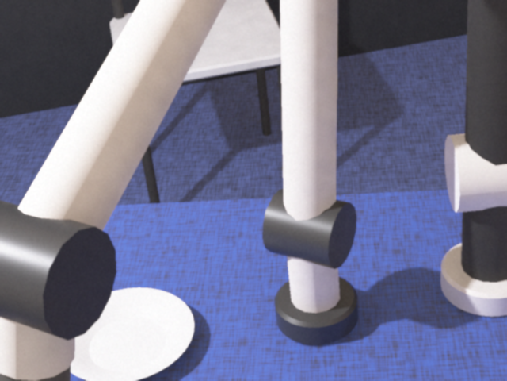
Looking through the camera, the plate located at (134, 336) is about 119.1 centimeters away.
The surface at (432, 57) appears at a camera distance of 336.4 centimeters.
The estimated distance from the plate located at (134, 336) to the surface at (478, 231) is 42.7 centimeters.
From the camera, the surface at (351, 192) is more distant than the surface at (474, 217) by 162.9 centimeters.
